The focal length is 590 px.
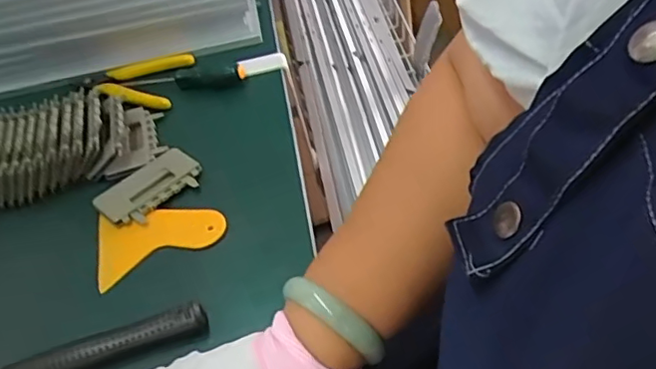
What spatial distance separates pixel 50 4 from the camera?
60.2cm

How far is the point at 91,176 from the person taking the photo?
1.720 ft

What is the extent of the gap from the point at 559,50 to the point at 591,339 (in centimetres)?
11.9

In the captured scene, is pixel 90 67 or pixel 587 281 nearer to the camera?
pixel 587 281

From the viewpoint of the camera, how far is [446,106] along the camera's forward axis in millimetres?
359

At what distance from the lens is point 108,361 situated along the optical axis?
395 mm

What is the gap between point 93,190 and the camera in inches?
20.41

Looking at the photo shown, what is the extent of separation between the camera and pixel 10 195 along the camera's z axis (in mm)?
514

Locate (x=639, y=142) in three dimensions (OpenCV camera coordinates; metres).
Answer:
(0.098, -0.013, 0.181)

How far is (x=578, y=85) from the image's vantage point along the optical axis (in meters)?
0.197

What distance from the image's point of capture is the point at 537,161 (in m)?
0.212

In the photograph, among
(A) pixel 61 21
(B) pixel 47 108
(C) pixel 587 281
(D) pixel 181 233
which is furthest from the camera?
(A) pixel 61 21

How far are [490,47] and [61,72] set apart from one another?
50.7 centimetres

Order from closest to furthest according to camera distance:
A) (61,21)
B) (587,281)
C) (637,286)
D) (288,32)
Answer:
(637,286) → (587,281) → (61,21) → (288,32)

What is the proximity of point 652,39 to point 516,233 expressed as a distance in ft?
0.264

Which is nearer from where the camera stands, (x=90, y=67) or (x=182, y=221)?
(x=182, y=221)

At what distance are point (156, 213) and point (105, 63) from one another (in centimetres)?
22.7

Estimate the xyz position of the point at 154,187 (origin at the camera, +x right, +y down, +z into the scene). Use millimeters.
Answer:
(-144, 4, 500)

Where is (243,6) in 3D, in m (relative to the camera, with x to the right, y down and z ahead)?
(-0.083, -0.178, 0.612)

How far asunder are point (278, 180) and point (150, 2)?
0.721 ft

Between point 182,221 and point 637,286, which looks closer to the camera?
point 637,286

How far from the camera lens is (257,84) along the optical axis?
1.986ft

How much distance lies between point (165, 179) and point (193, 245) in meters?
0.076
